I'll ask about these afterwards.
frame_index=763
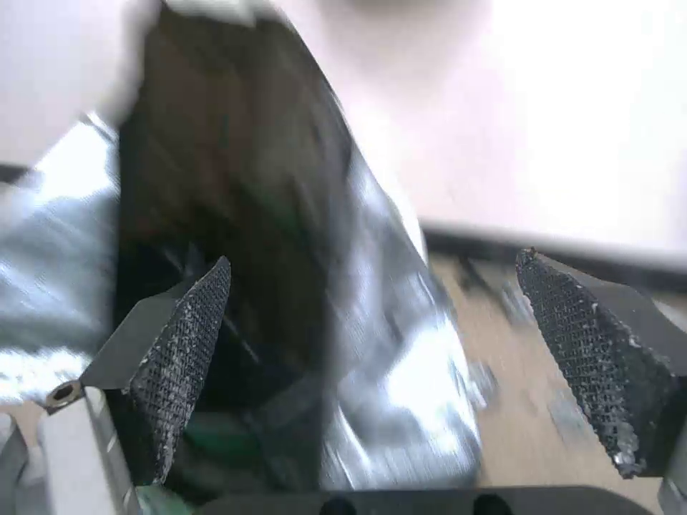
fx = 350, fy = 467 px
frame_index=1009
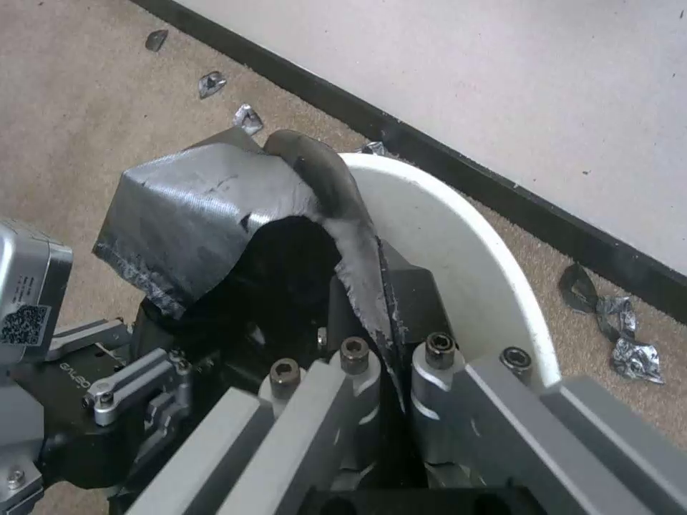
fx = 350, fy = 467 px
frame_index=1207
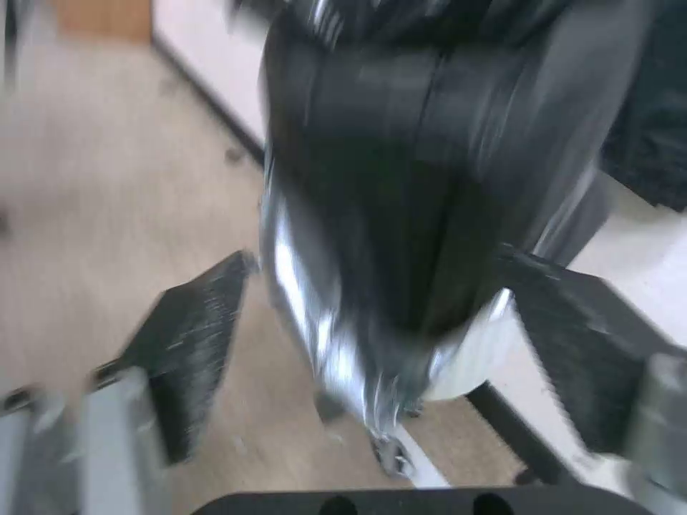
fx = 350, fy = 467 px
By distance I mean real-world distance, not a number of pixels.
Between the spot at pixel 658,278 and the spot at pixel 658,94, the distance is 0.187 m.
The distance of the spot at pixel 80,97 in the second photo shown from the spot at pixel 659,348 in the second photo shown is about 1.110 m.
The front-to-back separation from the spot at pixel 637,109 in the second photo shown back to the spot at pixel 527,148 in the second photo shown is 0.108 m.
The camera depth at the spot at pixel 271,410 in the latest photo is 0.538 m.
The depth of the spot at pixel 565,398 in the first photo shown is 0.458 m.
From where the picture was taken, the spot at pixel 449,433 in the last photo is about 0.617 m away.
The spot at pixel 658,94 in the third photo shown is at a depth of 0.373 m.
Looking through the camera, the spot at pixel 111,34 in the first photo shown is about 0.650 m away.
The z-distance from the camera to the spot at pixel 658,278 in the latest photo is 0.450 m.
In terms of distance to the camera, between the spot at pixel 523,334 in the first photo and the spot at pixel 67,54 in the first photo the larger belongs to the spot at pixel 67,54 in the first photo.
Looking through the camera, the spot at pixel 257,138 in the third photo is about 1.007 m away.
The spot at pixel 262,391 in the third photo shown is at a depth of 0.555 m.
